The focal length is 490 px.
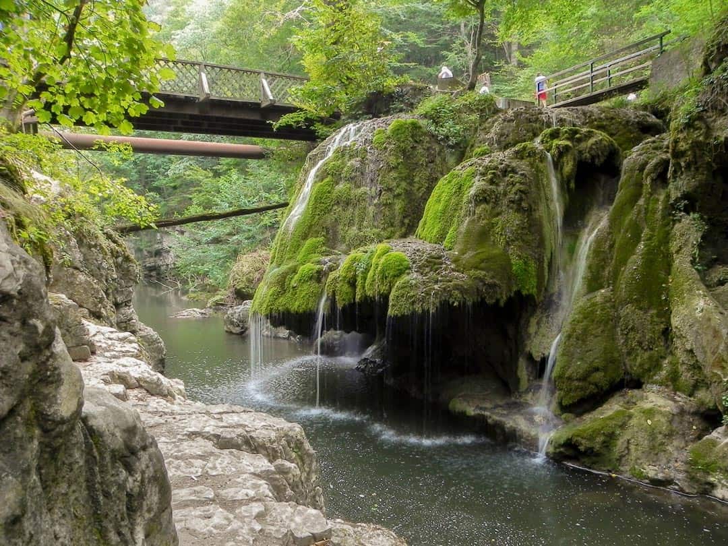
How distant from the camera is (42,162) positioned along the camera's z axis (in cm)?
528

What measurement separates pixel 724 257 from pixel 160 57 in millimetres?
8575

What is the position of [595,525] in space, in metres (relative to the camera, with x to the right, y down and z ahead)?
(2.72, 2.96, 5.77)

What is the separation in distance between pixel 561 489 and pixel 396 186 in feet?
24.5

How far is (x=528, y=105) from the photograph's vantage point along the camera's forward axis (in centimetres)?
1262

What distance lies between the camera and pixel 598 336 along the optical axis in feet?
27.2

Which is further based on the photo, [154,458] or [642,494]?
[642,494]

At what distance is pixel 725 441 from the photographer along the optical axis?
20.7 ft

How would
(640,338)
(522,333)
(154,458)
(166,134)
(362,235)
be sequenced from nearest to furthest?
(154,458) < (640,338) < (522,333) < (362,235) < (166,134)

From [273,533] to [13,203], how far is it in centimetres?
418

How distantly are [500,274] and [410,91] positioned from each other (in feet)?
28.2

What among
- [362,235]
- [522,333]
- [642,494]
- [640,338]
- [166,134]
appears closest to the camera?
[642,494]

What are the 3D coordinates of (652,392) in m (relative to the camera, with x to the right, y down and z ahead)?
(4.38, 1.82, 7.47)

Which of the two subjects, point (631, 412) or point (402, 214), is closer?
point (631, 412)

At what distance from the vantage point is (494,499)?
6465mm

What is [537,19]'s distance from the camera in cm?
1434

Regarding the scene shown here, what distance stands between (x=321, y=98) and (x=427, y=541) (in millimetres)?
13094

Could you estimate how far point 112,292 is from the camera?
33.6 feet

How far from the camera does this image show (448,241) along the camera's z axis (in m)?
9.68

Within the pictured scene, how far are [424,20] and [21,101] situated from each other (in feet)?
91.1

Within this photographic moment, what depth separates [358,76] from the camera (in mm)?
15109

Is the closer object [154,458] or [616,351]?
[154,458]

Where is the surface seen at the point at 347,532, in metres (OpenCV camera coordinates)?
(-0.15, 2.37, 4.49)
